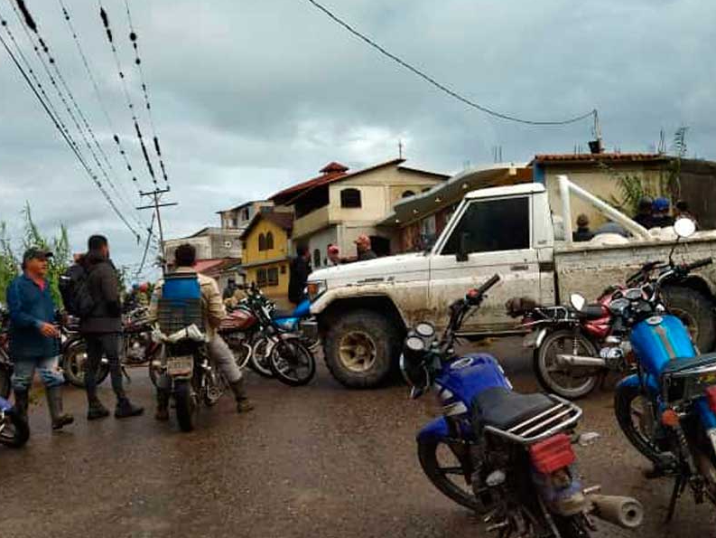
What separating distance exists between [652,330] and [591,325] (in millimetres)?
3073

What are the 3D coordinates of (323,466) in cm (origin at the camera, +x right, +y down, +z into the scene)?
(-25, 144, 547)

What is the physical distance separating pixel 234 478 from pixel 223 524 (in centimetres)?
92

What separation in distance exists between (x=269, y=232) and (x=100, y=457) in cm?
4552

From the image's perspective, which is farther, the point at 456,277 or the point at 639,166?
the point at 639,166

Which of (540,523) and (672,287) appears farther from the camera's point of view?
(672,287)

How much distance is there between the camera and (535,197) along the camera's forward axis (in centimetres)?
802

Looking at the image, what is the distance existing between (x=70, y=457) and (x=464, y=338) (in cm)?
409

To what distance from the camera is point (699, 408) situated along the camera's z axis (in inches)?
131

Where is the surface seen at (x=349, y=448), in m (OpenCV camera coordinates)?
(-0.06, 1.41, 5.89)

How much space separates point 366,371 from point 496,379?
188 inches

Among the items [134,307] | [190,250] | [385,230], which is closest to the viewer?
[190,250]

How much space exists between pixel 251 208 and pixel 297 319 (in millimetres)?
65218

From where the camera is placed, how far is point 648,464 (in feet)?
16.2

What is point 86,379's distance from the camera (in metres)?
7.50

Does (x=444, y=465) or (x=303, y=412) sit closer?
(x=444, y=465)

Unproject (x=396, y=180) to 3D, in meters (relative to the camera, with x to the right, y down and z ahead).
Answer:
(2.17, -4.92, 42.07)

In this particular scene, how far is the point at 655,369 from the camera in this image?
373cm

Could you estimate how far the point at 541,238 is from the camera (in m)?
7.95

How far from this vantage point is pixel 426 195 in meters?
26.5

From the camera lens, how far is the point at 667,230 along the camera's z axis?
8227 millimetres

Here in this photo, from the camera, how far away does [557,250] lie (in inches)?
310

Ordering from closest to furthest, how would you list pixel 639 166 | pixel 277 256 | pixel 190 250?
pixel 190 250 → pixel 639 166 → pixel 277 256
